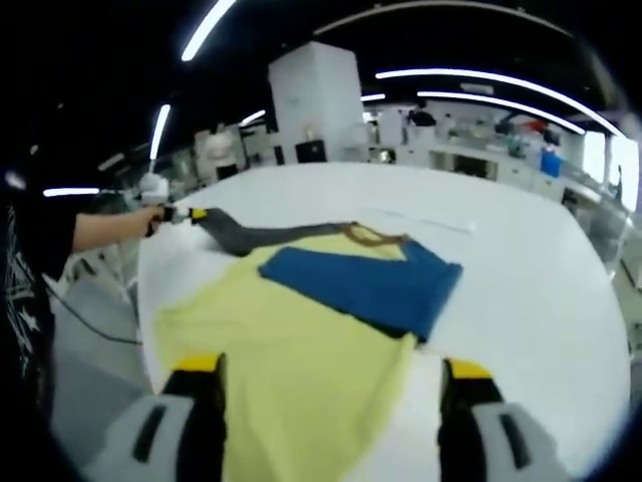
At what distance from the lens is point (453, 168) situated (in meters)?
2.530

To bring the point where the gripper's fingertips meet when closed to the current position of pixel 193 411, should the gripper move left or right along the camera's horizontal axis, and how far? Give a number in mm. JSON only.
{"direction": "left", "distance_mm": 59}

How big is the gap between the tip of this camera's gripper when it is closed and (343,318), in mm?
117

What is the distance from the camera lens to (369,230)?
409 mm

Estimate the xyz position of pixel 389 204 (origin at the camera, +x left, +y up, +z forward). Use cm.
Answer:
(-16.2, 15.1, 53.6)

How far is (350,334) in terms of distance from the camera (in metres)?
0.223

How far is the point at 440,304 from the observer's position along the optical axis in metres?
0.221

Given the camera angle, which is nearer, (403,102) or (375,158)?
(375,158)

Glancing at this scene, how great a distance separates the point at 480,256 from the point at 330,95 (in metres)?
3.043

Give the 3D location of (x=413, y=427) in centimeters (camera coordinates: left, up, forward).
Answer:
(-7.2, -14.3, 12.8)

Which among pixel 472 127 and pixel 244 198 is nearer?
pixel 244 198

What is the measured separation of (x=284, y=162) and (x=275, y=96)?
117.8 centimetres

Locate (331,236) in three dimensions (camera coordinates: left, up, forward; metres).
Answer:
(-0.004, 0.047, 0.410)

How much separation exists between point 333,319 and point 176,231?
0.760m

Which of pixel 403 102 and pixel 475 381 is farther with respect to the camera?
pixel 403 102

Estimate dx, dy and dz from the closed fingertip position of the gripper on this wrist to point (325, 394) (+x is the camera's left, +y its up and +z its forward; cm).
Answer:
(1.5, -6.9, 4.1)

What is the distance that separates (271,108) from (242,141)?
2541 mm

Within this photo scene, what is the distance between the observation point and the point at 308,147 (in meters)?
2.542

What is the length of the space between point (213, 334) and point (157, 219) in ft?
1.100

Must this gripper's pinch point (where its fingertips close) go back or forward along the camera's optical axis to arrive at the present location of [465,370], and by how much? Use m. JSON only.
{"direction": "back", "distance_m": 0.047}

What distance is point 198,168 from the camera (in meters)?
4.279

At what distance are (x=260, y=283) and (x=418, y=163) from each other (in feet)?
7.576

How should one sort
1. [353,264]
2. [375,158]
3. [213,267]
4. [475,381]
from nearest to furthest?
[475,381]
[353,264]
[213,267]
[375,158]

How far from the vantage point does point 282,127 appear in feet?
9.190

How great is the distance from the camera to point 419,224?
16.63 inches

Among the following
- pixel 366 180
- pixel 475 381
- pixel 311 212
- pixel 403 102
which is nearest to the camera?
pixel 475 381

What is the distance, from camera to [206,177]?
14.719 ft
